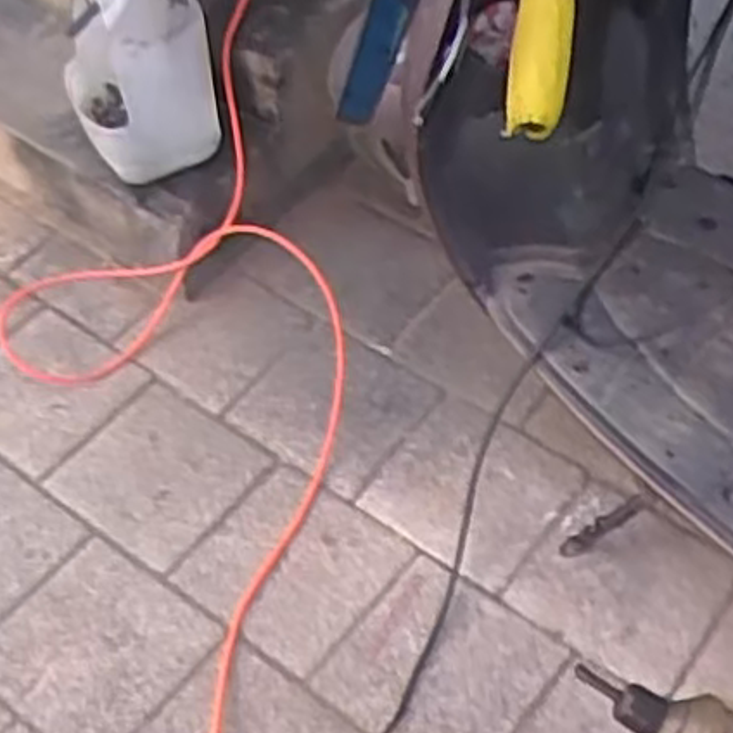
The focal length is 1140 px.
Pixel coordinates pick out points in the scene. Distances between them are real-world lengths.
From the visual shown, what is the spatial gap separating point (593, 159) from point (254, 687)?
2.534 feet

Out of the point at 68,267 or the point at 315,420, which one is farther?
the point at 68,267

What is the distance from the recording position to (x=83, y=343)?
1719 millimetres

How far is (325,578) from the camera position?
151.0cm

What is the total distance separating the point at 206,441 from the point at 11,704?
44.1cm

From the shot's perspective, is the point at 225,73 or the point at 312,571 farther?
the point at 225,73

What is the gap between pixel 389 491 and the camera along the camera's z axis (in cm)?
158.0

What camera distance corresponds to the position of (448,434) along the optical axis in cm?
162.9

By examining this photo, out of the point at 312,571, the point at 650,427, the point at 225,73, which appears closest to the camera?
the point at 650,427

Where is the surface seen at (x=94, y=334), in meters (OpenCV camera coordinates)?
(-0.411, -0.048, 1.731)

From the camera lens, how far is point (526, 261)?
1511 mm

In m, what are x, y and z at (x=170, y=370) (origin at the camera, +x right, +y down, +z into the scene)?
(-0.290, 0.007, 1.693)

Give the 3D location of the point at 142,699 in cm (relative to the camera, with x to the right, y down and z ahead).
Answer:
(-27.8, 41.4, 140.5)

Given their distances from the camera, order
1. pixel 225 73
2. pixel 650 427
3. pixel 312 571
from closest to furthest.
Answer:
pixel 650 427
pixel 312 571
pixel 225 73

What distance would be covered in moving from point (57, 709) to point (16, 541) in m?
0.251

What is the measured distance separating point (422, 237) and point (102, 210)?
50.5cm

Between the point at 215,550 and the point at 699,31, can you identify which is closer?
the point at 215,550

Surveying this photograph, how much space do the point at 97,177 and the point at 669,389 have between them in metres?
0.891

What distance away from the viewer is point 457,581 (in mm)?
1504

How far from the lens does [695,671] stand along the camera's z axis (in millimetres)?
1426

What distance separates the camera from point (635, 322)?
1441mm

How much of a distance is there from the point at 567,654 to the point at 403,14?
925 mm

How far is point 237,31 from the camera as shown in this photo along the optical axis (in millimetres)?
1684
